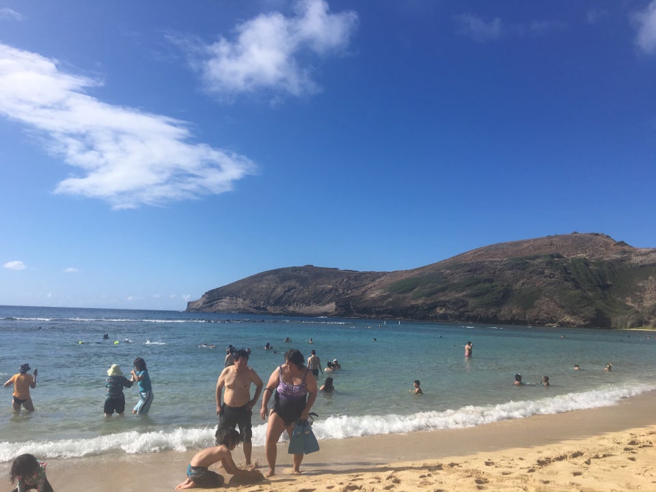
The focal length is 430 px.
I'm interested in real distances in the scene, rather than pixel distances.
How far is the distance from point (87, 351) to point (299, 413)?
25.3 m

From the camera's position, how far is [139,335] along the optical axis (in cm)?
4444

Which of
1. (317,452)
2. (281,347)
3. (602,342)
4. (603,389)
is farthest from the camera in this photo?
(602,342)

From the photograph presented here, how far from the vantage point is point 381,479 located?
606 cm

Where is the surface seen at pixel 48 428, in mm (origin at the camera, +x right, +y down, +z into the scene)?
(-6005, 3918, 9148)

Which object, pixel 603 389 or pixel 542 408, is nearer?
pixel 542 408

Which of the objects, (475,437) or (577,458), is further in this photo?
(475,437)

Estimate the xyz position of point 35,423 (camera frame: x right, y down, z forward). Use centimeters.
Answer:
(-653, 396, 951)

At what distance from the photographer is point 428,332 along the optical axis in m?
63.2

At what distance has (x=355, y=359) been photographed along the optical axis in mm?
25281

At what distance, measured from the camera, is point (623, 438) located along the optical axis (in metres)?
8.63

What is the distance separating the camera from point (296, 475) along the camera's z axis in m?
6.46

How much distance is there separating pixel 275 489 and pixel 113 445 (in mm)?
3833

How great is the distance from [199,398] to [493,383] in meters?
11.3

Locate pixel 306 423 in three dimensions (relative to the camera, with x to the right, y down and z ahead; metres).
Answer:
(-0.32, 2.67, 6.39)

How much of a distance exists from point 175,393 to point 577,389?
575 inches

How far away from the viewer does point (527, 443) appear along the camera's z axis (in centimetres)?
853

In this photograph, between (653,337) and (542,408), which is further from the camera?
(653,337)

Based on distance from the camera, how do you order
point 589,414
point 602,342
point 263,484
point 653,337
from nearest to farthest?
point 263,484 < point 589,414 < point 602,342 < point 653,337

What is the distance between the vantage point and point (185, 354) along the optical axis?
83.8 feet

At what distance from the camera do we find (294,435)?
6402 millimetres

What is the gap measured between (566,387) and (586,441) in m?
8.98

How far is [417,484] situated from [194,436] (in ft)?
15.4
